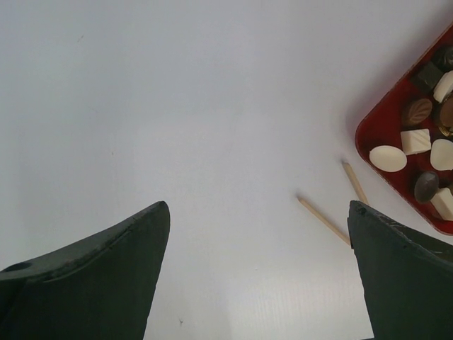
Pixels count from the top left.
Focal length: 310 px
Pushing the shallow red tray at (379, 127) leftward: does that bring it nearer the image centre? yes
To set a cup down right next to the shallow red tray at (379, 127), which side of the image should it go on, left or right? right
